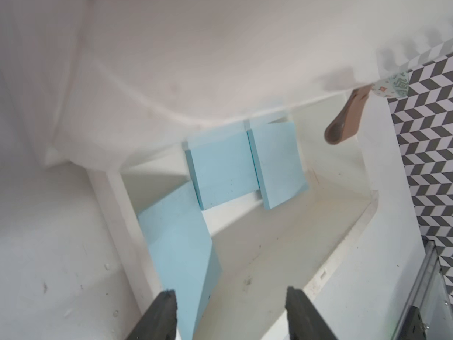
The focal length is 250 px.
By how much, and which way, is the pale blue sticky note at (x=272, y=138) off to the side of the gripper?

Right by 5.4 cm

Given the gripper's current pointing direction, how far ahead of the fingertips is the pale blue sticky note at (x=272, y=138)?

Approximately 18.2 cm

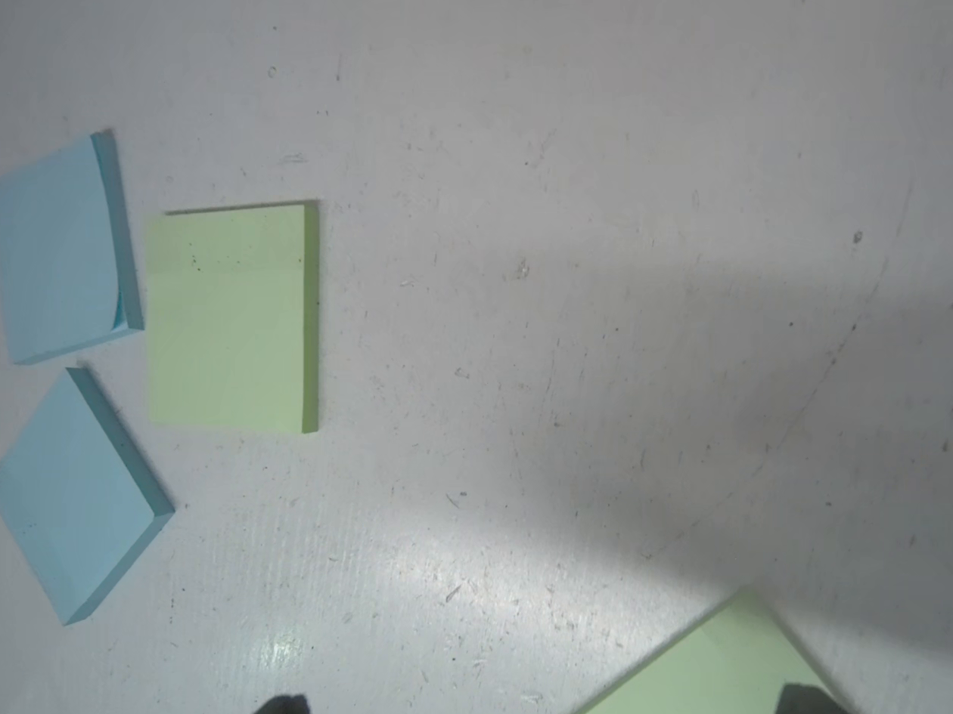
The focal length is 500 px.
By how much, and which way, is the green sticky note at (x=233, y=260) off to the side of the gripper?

Left by 10.9 cm

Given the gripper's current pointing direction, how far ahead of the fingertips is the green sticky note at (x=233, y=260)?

Approximately 13.7 cm

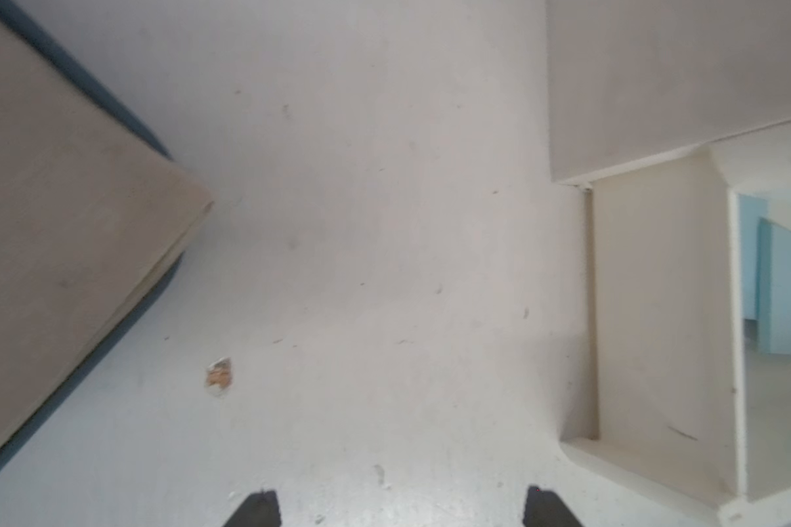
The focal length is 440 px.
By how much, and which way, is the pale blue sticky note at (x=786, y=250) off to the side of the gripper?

Right by 27.2 cm

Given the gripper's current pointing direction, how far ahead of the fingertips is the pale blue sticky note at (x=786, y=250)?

Approximately 20.7 cm

